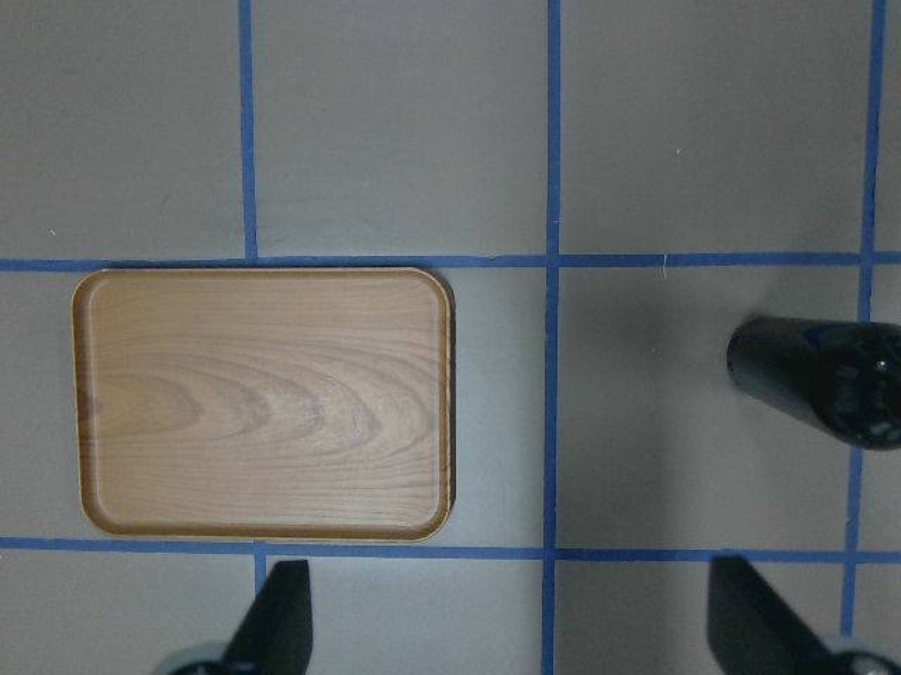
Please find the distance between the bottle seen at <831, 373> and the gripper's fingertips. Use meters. Estimated at 0.285 m.
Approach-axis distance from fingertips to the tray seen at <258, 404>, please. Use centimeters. 37.5 cm ahead.
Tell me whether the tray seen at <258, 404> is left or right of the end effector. From what I can see, left.
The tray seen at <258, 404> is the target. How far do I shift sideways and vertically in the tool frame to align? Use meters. It's 0.174 m left and 0.036 m down.
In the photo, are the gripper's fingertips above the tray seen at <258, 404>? No.
